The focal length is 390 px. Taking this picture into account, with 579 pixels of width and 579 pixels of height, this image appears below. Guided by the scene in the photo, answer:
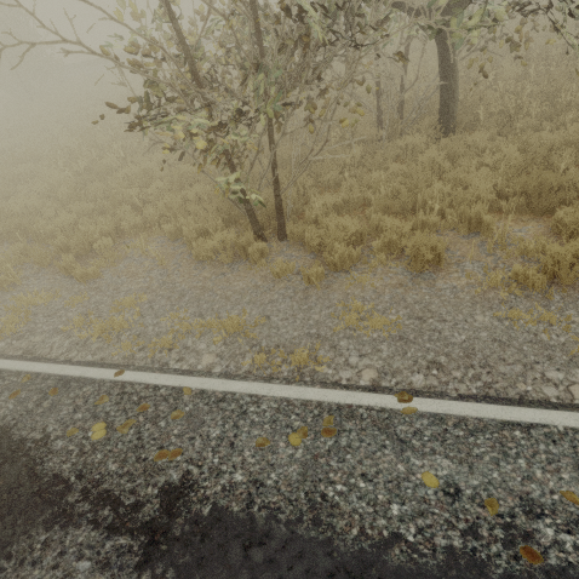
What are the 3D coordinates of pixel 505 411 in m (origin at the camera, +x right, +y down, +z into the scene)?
(1.99, 1.13, 3.49)

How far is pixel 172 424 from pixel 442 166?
652 cm

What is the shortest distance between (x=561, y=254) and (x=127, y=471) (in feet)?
18.1

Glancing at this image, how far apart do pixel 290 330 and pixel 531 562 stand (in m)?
3.30

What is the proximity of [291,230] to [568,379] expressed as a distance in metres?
4.43

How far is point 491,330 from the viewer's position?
448 centimetres

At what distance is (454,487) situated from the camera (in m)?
3.00

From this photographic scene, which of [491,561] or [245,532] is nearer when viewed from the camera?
[491,561]

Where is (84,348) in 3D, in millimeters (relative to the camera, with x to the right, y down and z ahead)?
(-2906, 848, 5441)

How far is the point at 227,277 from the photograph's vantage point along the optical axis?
6241mm

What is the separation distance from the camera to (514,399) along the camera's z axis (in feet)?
12.1

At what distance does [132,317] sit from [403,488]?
4.49 metres

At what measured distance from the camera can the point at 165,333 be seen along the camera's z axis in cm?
542

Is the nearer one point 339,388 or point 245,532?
point 245,532

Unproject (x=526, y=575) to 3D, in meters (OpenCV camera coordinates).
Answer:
(1.59, 1.93, 2.46)

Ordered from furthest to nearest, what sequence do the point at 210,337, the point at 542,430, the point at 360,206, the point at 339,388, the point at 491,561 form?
the point at 360,206, the point at 210,337, the point at 339,388, the point at 542,430, the point at 491,561

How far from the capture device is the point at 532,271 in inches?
191

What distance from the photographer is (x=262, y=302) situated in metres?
5.61

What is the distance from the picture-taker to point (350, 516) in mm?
2941

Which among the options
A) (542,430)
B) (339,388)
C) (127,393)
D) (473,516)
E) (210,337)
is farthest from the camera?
(210,337)

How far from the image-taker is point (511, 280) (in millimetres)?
5072

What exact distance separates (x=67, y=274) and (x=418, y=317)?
6200 mm

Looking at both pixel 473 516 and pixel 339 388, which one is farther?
pixel 339 388
